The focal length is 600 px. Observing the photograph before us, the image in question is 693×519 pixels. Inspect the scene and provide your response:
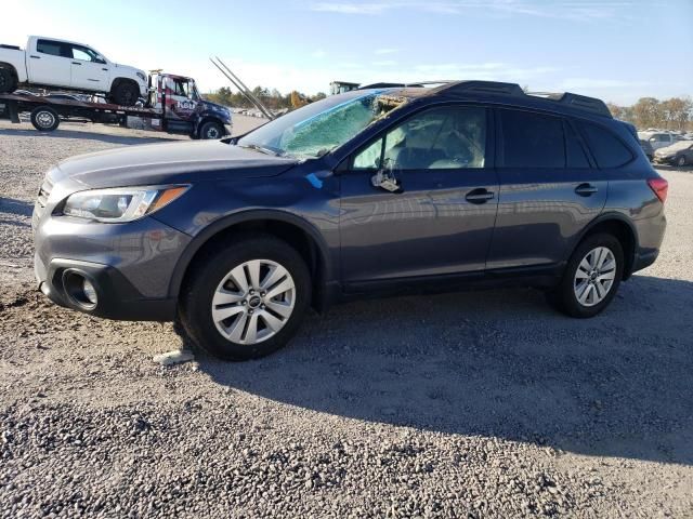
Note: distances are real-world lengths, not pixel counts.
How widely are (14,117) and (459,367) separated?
20592 mm

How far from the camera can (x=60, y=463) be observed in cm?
258

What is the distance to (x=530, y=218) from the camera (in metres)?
4.55

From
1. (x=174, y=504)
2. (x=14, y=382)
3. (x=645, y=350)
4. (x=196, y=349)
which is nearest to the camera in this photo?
(x=174, y=504)

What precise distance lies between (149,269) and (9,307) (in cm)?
158

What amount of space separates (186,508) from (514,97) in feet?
12.3

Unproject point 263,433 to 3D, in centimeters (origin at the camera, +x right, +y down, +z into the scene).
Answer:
(-41, 87, 297)

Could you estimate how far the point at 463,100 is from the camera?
14.3ft

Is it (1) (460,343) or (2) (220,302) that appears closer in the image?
(2) (220,302)

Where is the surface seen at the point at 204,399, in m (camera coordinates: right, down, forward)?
(-0.77, 0.76, 3.23)

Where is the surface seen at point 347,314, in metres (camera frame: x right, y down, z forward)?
(0.00, 0.43, 4.70)

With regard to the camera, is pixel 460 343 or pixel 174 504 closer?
pixel 174 504

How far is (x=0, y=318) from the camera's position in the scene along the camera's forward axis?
158 inches

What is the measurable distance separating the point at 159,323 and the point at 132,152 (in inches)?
47.0

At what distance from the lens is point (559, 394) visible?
3.71 m

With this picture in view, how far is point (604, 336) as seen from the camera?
15.6 ft

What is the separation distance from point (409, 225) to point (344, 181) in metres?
0.56

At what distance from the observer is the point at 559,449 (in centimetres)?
311

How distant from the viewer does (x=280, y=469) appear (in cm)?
271

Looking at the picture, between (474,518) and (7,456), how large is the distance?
6.66ft

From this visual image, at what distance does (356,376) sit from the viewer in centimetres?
368

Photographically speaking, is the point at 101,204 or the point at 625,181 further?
the point at 625,181

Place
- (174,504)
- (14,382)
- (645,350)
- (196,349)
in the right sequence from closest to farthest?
(174,504)
(14,382)
(196,349)
(645,350)
